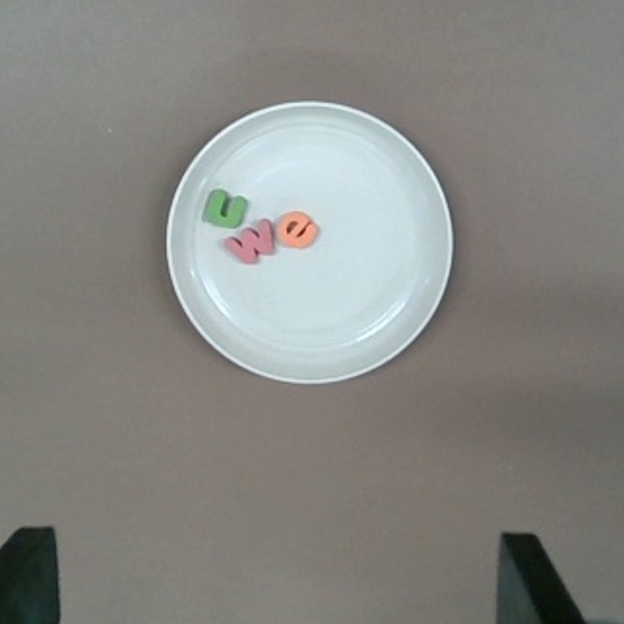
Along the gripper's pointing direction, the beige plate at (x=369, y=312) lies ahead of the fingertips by 38.8 centimeters.
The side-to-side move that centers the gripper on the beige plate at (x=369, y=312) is 4.0 centimeters right.
